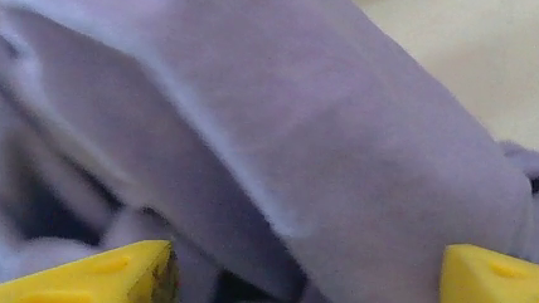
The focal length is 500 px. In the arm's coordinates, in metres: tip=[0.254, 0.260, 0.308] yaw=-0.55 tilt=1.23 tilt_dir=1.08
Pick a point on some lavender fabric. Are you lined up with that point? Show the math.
Lavender fabric: at (176, 83)
Where the gripper would land if it went straight down: (309, 265)
Error right in the picture ≈ -0.017 m
Error up in the picture ≈ 0.016 m
Picture right, in the arm's axes = (cos(yaw), sin(yaw)) = (cos(-0.55), sin(-0.55)) = (0.853, -0.523)
Picture up, in the arm's axes = (-sin(yaw), cos(yaw)) = (0.523, 0.853)
Move = error right × picture right + error up × picture up = -0.017 × (0.853, -0.523) + 0.016 × (0.523, 0.853) = (-0.006, 0.023) m
New position = tip + move = (0.254, 0.260) + (-0.006, 0.023) = (0.248, 0.283) m
Length of the move = √((-0.006)² + 0.023²) = 0.024 m
Lined up (within 0.02 m)? 0.024 ≥ 0.02, so no
